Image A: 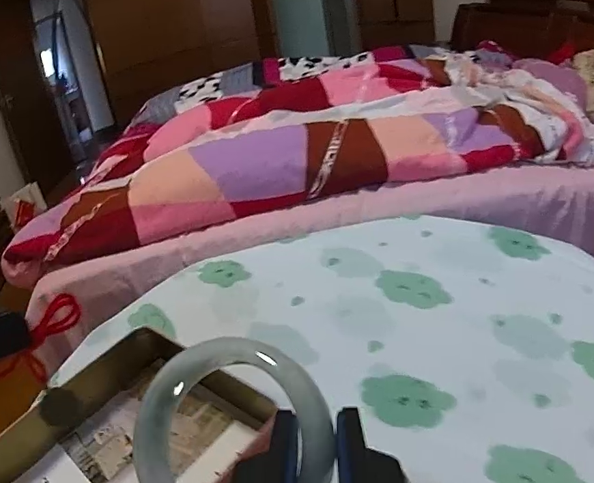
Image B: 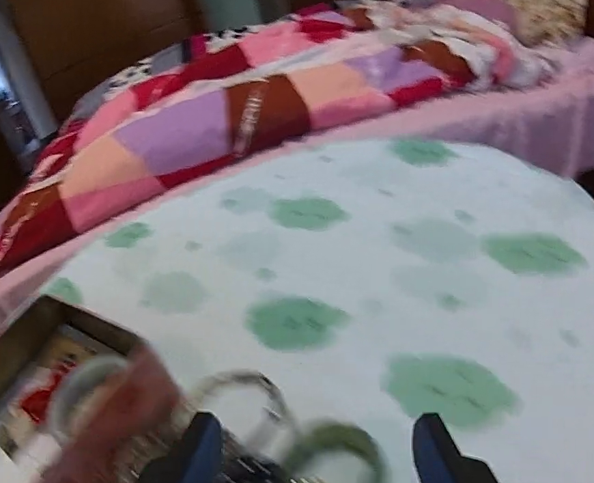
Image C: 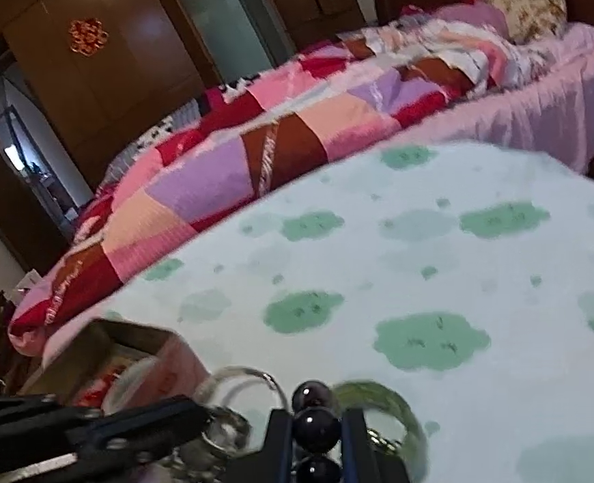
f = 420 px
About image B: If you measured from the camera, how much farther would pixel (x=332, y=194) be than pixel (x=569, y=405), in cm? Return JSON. {"value_cm": 20.5}
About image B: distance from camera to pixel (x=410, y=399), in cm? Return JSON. {"value_cm": 19.7}
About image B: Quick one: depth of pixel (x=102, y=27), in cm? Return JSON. {"value_cm": 263.3}
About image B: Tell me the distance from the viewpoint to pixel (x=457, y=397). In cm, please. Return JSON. {"value_cm": 18.9}
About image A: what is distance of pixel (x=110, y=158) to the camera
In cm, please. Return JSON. {"value_cm": 129.8}
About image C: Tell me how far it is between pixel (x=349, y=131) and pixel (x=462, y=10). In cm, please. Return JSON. {"value_cm": 82.4}
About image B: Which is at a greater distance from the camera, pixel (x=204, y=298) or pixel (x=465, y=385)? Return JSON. {"value": "pixel (x=204, y=298)"}
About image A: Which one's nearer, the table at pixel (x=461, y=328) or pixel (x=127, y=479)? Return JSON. {"value": "pixel (x=127, y=479)"}
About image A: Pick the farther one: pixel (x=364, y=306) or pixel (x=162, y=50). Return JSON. {"value": "pixel (x=162, y=50)"}
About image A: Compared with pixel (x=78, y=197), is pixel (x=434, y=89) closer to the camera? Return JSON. {"value": false}
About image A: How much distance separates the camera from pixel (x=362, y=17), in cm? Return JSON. {"value_cm": 292.3}
